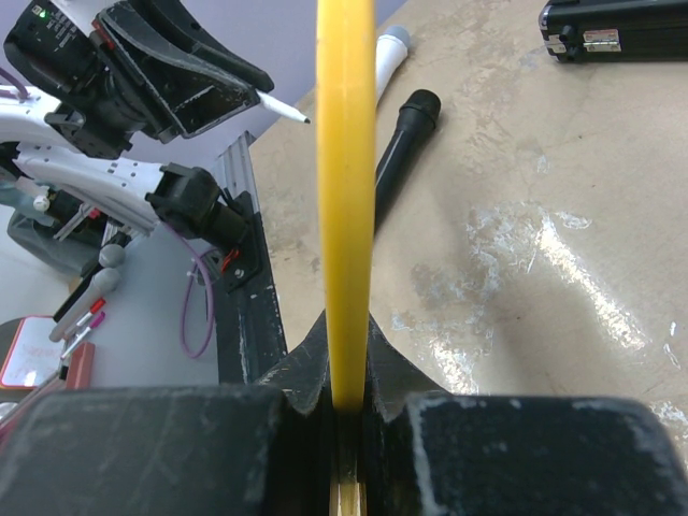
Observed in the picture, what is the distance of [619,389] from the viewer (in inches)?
11.33

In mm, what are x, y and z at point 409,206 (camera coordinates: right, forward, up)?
(65, 492, 67)

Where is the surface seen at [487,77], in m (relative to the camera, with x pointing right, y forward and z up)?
(0.165, 0.515, 0.229)

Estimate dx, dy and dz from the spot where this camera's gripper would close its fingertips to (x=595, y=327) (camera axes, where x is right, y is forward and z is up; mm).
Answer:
(184, 167, -29)

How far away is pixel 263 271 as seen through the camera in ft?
1.969

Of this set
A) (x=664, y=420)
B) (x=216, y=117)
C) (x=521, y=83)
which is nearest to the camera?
(x=664, y=420)

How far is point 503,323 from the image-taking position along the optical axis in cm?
36.0

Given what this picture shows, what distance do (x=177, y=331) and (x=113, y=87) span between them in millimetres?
415

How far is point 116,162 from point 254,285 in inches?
9.72

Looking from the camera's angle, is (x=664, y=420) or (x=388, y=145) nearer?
(x=664, y=420)

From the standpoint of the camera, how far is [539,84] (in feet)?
1.511

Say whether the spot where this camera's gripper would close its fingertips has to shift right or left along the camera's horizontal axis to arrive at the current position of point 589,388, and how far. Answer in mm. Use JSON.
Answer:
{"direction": "right", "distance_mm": 171}

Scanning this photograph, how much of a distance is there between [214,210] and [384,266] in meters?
0.281

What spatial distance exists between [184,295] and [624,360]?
24.54 inches

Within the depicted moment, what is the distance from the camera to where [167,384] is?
610 mm

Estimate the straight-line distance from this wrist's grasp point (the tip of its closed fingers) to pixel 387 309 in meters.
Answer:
0.296

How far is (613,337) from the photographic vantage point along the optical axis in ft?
1.002

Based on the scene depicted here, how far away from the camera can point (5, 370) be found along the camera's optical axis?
1.235 m

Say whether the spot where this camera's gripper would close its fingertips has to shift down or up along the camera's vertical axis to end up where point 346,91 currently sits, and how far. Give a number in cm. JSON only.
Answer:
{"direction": "up", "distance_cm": 4.1}

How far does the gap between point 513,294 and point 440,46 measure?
0.414 meters

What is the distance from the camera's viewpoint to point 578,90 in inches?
16.75

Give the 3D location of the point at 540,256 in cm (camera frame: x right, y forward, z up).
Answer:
(16.4, 36.8, 0.7)

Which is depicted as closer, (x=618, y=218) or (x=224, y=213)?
(x=618, y=218)

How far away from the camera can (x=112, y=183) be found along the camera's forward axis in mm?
559

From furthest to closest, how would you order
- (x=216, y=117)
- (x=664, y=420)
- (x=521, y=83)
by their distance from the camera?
(x=521, y=83), (x=216, y=117), (x=664, y=420)

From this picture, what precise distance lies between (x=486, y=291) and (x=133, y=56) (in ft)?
1.099
